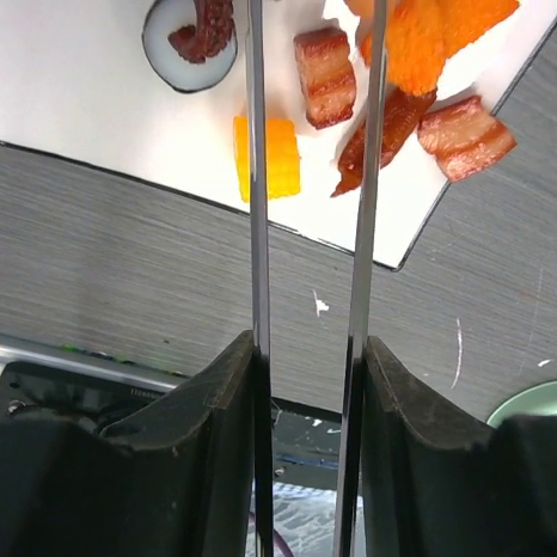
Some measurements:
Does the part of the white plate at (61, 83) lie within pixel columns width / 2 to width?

no

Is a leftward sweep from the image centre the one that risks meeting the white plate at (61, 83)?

yes

